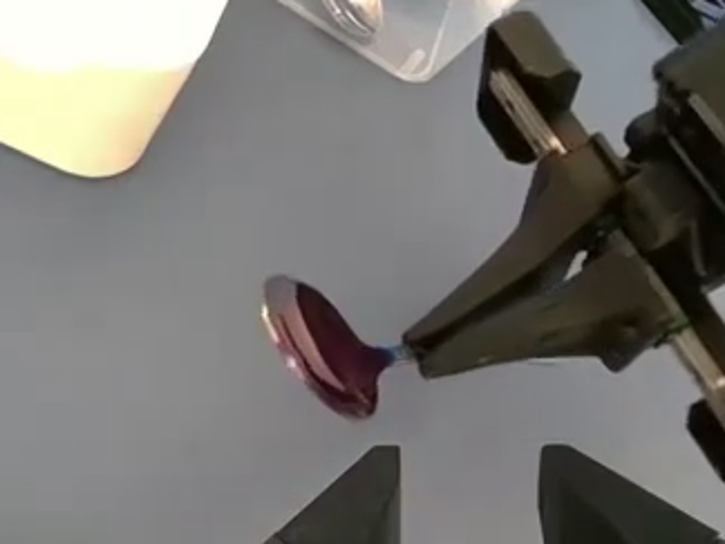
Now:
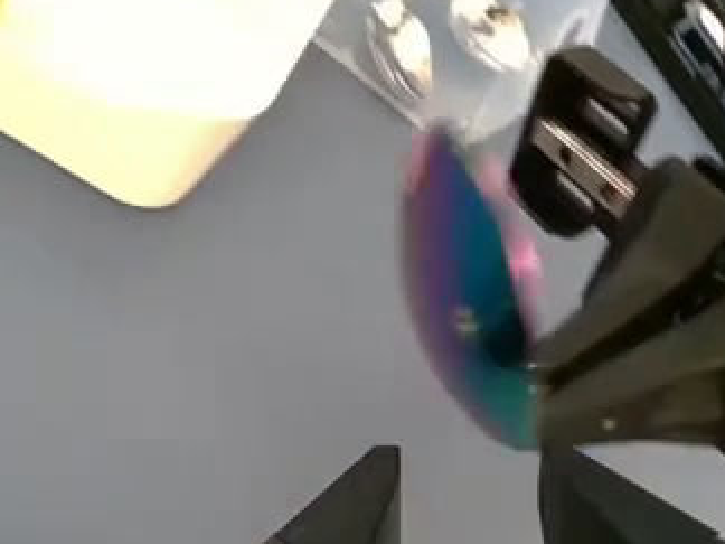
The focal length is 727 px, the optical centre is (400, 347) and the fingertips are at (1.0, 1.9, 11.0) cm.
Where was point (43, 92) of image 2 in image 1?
out of view
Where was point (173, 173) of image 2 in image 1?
[120, 135]
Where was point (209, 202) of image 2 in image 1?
[161, 159]
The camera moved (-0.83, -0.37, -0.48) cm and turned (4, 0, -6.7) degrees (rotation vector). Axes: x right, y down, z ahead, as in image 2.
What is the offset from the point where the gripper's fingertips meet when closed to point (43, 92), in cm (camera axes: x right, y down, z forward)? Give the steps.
Match in image 1: out of view, so can't triangulate
Depth ≈ 24.1 cm
Right of the camera = (x - centre x) * depth / focal length = (43 - 400) * 24.1 / 727 = -11.8 cm
Down from the camera = (y - centre y) * depth / focal length = (92 - 347) * 24.1 / 727 = -8.5 cm
From the fingertips = (right, down, depth) - fingertips = (-11.8, -8.5, 24.1) - (1.0, 1.9, 11.0) = (-12.8, -10.4, 13.1) cm
Between the fingers? no
